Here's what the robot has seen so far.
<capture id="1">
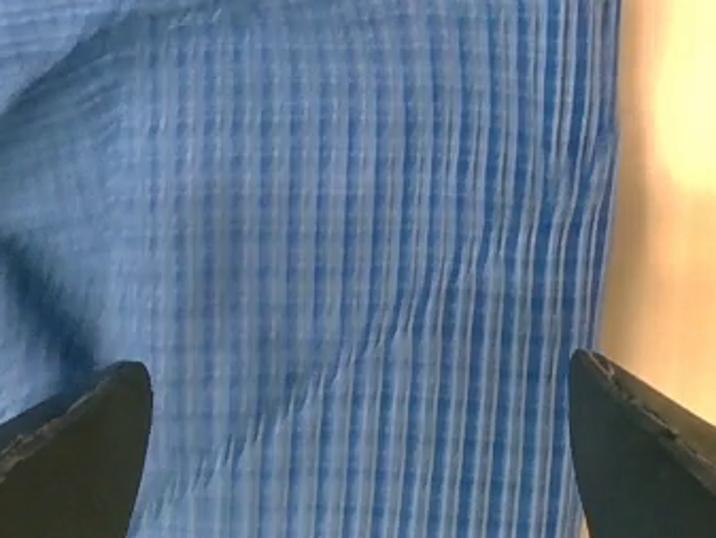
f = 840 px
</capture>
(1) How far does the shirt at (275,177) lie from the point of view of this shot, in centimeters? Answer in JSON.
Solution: {"result_cm": 22.2}
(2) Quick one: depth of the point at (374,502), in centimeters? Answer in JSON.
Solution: {"result_cm": 22.5}
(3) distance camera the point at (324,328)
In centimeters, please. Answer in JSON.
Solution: {"result_cm": 22.3}
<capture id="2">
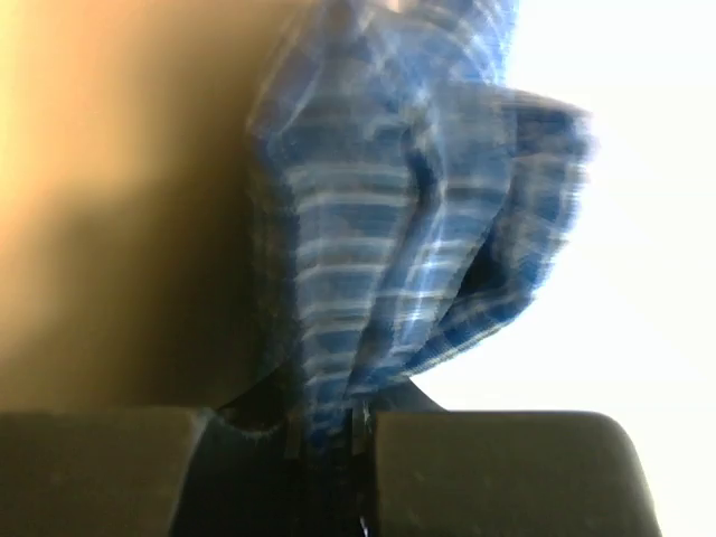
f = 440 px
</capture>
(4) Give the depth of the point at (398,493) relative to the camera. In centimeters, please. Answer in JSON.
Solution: {"result_cm": 3.2}
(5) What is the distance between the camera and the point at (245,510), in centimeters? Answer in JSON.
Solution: {"result_cm": 4.3}
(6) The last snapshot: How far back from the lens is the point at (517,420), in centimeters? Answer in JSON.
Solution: {"result_cm": 3.5}
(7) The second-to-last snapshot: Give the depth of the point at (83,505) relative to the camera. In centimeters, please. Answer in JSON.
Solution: {"result_cm": 11.7}
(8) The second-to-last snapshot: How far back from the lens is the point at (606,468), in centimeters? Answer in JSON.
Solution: {"result_cm": 12.2}
